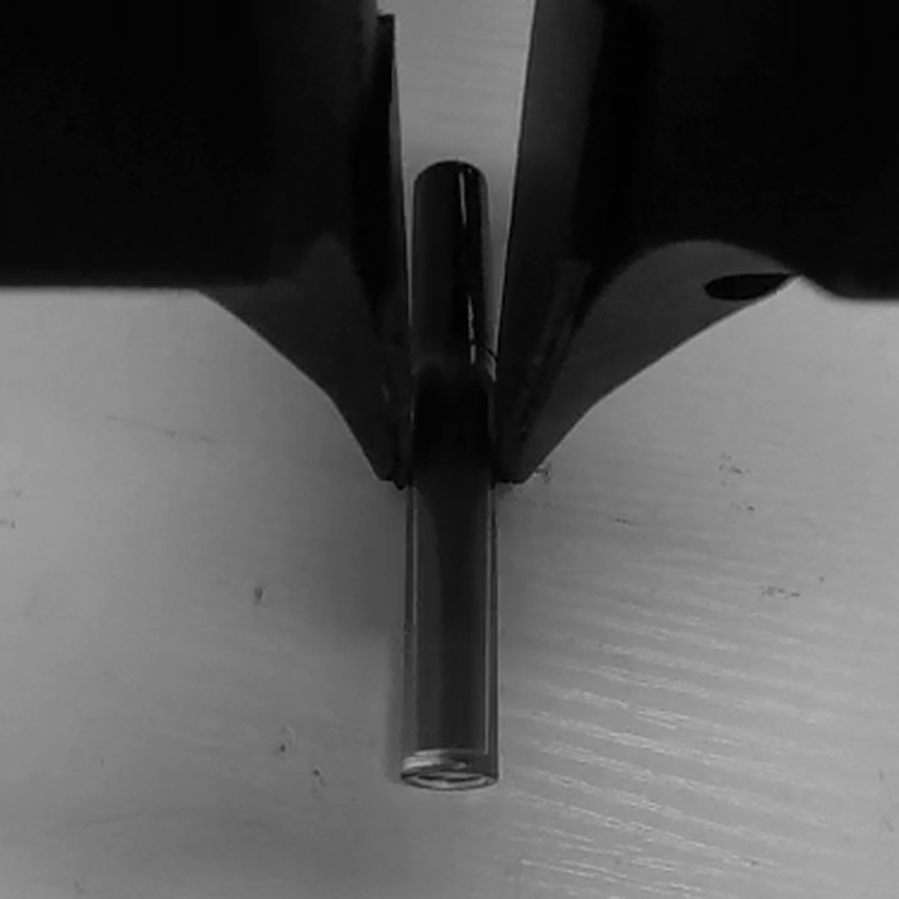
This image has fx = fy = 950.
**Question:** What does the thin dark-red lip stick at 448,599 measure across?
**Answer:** 0.011 m.

